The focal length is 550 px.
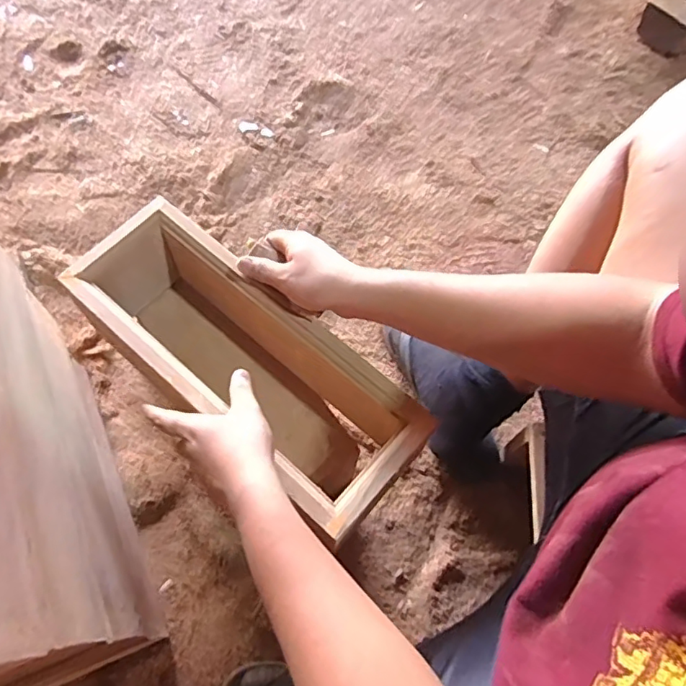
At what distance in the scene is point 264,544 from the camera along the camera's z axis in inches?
15.49

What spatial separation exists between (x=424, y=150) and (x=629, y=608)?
34.54 inches

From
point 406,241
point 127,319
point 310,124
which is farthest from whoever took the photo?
point 310,124

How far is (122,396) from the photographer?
0.798m

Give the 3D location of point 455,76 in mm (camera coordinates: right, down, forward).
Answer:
(212, -508, 1095)

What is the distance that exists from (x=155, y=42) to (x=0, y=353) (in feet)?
2.987

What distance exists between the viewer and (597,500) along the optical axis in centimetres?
33.5

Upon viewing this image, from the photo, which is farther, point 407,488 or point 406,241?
point 406,241

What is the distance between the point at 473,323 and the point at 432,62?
82.8cm

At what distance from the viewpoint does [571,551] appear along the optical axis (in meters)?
0.327

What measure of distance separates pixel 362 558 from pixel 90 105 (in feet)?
3.054

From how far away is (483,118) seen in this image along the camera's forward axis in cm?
106.2

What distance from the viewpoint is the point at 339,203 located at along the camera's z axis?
0.962 meters

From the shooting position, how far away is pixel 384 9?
3.864 ft

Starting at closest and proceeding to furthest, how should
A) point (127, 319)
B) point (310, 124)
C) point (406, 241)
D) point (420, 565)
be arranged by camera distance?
1. point (127, 319)
2. point (420, 565)
3. point (406, 241)
4. point (310, 124)

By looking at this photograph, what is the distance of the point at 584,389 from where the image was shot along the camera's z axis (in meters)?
0.456

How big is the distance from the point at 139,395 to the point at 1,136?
1.853 feet

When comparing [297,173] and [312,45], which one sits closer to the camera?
[297,173]

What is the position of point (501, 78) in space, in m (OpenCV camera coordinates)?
(0.297, -0.500, 1.095)

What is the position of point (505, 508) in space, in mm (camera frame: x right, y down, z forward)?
(210, 217, 735)

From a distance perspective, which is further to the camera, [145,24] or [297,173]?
[145,24]

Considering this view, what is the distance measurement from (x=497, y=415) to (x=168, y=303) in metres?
0.429

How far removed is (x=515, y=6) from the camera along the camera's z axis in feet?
3.837
